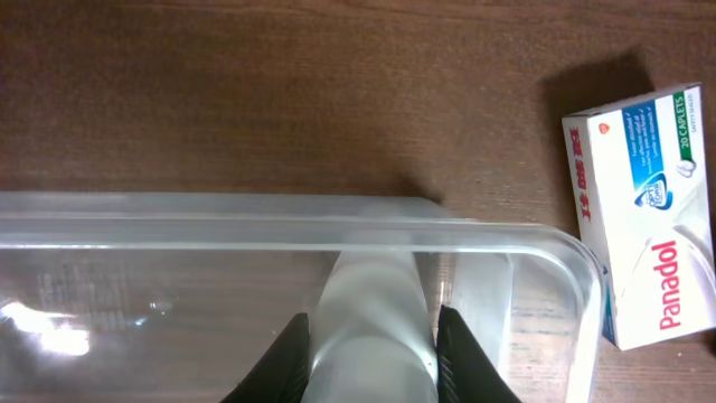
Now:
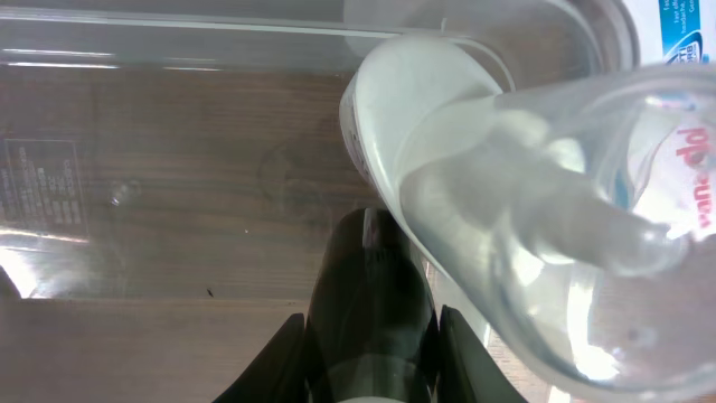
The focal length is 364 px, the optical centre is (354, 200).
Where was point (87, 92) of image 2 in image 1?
[134, 216]
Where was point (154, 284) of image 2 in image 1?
[189, 379]
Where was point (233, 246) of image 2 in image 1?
[261, 345]
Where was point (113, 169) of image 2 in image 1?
[154, 281]
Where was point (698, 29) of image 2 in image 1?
[661, 171]
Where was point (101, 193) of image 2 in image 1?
[144, 303]
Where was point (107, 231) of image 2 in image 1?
[148, 333]
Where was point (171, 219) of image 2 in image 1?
[206, 323]
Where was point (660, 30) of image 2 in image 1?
[631, 172]
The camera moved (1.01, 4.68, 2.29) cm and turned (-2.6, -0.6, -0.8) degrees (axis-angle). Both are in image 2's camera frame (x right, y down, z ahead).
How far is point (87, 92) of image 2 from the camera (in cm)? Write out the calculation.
Same point in image 1: (134, 216)
Lens distortion: small
Without the rotation = (134, 216) rotated by (2.6, 0.6, 0.8) degrees = (139, 196)
Parallax in y = 196 - 92 = 104 px
Pixels from centre = 196 - 200 = -4 px
Depth = (focal length * move down - pixels from centre * move ahead) / parallax = (364 * 4.68 - (-4) * 2.29) / 104 = (1703.52 - (-9.16)) / 104 = 1712.68 / 104 = 16.5 cm
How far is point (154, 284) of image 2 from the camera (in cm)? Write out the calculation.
Same point in image 1: (189, 379)
Lens distortion: small
Without the rotation = (189, 379) rotated by (2.6, 0.6, 0.8) degrees = (195, 356)
Parallax in y = 356 - 284 = 72 px
Pixels from centre = 356 - 200 = 156 px
Depth = (focal length * move down - pixels from centre * move ahead) / parallax = (364 * 4.68 - 156 * 2.29) / 72 = (1703.52 - 357.24) / 72 = 1346.28 / 72 = 18.7 cm
